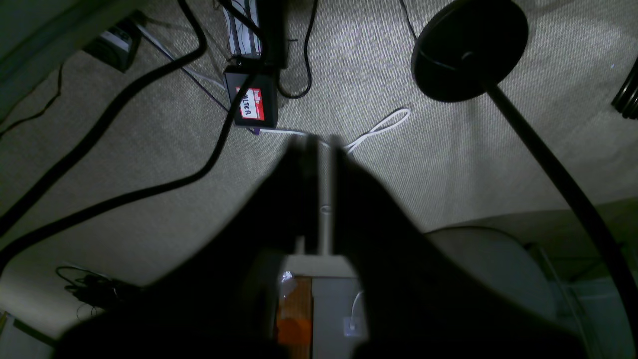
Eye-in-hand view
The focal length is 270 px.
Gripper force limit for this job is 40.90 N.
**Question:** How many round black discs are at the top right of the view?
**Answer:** Just one

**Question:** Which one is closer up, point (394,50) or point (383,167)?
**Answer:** Point (394,50).

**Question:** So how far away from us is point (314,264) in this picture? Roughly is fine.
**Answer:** 58 inches.

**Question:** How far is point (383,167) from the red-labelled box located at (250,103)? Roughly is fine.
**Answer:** 18 inches.

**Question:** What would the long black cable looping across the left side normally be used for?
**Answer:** It normally carries power or a signal between devices.

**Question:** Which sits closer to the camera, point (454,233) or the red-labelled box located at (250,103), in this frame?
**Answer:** The red-labelled box located at (250,103).

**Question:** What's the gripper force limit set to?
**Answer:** 40.90 N

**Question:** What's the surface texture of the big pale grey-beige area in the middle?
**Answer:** Fine woven, fabric-like texture

